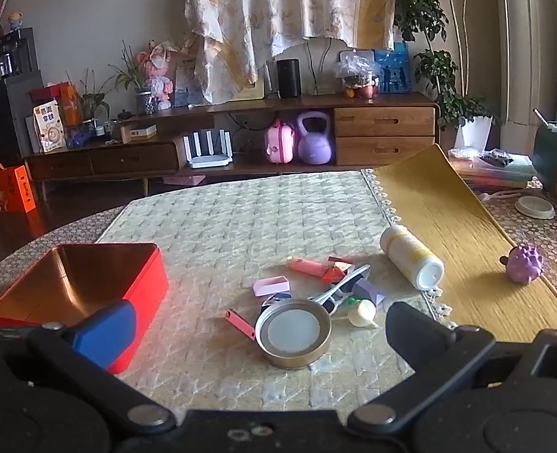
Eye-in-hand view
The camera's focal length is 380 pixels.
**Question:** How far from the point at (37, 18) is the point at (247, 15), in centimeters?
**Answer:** 158.9 centimeters

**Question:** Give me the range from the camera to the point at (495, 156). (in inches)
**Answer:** 27.8 inches

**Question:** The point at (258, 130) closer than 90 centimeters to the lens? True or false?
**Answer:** false

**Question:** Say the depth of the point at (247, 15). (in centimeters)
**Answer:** 182.4 centimeters

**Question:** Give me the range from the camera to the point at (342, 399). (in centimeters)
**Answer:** 32.3 centimeters

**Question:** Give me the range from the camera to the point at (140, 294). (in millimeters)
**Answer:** 423 millimeters

